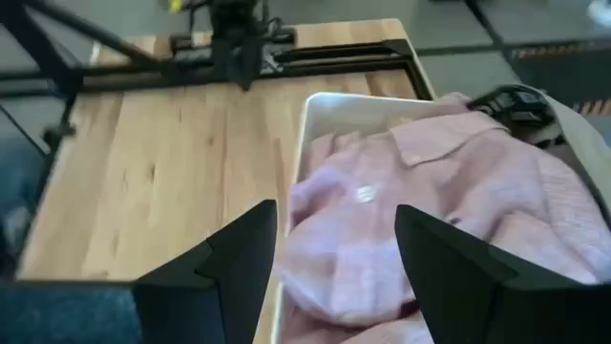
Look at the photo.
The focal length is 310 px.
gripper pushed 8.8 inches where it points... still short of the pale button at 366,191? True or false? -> False
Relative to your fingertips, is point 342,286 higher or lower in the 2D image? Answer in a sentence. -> Point 342,286 is lower in the 2D image.
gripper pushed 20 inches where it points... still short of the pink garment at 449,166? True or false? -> False
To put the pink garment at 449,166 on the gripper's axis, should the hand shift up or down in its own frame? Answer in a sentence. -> It's down.
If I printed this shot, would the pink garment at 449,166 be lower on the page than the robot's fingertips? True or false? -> False.
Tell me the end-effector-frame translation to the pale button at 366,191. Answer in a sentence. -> Shift 1.7 inches right, 2.2 inches down and 6.1 inches forward.
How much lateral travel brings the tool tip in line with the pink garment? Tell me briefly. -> Roughly 4.6 inches right.
